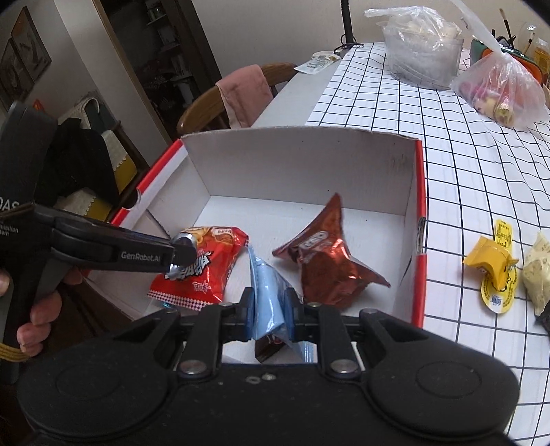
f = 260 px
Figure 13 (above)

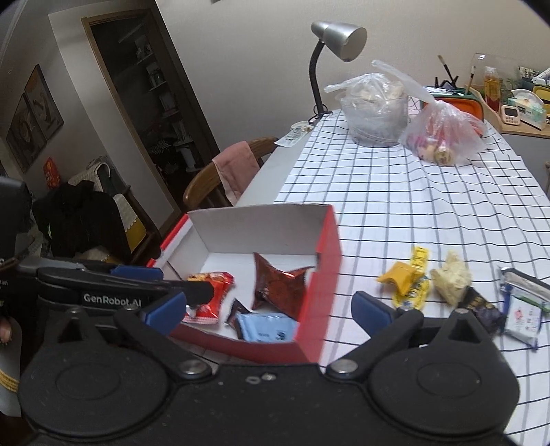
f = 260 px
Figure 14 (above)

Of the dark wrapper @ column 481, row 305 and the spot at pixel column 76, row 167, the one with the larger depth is the spot at pixel column 76, row 167.
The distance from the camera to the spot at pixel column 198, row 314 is 38.0 cm.
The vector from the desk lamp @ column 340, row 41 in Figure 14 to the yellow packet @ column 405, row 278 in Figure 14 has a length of 67.5 cm.
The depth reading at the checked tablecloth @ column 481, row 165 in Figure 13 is 28.2 cm.
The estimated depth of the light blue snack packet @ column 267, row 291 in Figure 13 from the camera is 13.6 cm.
